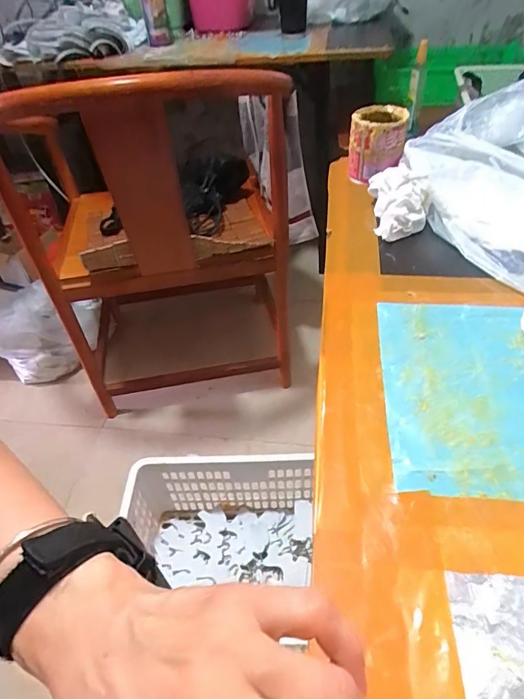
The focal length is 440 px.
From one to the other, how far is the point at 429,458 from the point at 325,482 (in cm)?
6.6

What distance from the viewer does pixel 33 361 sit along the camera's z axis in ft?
4.369

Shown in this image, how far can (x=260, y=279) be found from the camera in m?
1.575

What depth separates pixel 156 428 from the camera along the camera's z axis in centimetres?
120.3

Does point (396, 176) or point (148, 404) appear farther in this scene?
point (148, 404)

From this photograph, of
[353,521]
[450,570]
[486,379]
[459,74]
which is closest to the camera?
[450,570]

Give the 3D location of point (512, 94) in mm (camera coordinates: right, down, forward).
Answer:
(269, -274, 478)

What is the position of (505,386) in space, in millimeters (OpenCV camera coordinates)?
(170, 26, 310)

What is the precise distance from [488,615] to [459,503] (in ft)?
0.187

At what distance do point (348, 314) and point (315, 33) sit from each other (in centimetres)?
119.2

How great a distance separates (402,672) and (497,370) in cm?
20.7

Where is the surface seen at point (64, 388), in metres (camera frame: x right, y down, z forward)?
(-0.607, 0.121, 1.371)

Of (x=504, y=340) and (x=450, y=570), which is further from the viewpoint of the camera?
(x=504, y=340)

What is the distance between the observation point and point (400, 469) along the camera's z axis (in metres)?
0.269

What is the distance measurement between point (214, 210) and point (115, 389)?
54.4 centimetres

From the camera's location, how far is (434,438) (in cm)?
28.4

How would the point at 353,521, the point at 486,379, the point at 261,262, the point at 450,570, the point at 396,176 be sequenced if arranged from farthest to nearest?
the point at 261,262 → the point at 396,176 → the point at 486,379 → the point at 353,521 → the point at 450,570

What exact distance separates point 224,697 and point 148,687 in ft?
0.095

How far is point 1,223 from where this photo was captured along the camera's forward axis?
1956 millimetres

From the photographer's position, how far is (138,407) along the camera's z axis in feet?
4.161

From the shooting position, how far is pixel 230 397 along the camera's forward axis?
1.277 meters

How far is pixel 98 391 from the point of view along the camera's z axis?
3.944ft

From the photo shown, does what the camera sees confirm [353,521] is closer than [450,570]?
No
